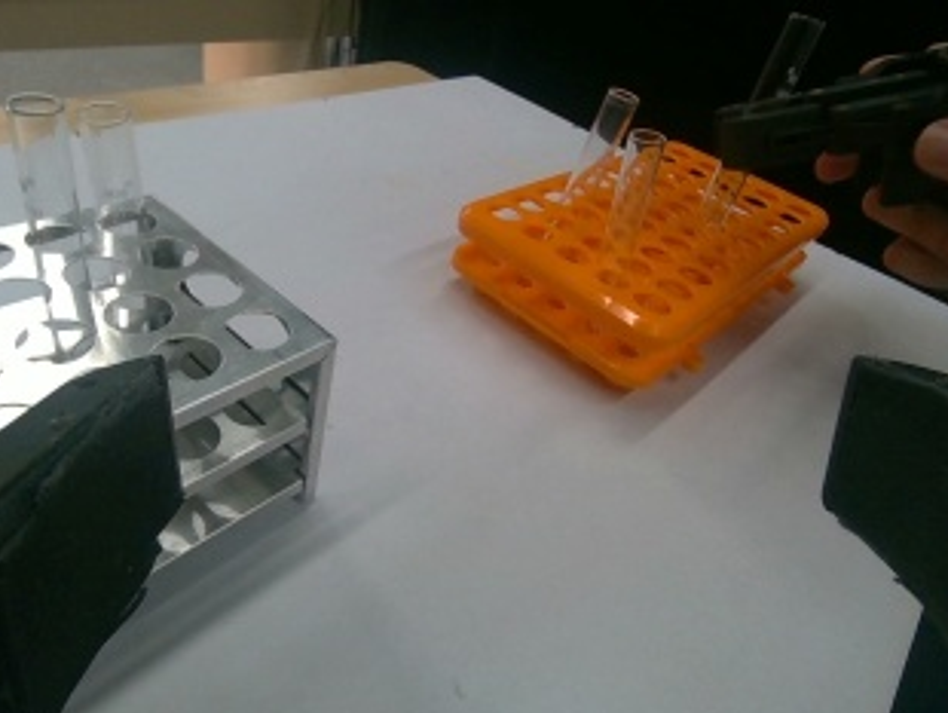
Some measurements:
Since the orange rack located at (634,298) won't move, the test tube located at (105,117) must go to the right in the image to meet it.
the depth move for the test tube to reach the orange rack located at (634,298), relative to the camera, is farther
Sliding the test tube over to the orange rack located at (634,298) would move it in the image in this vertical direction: down.
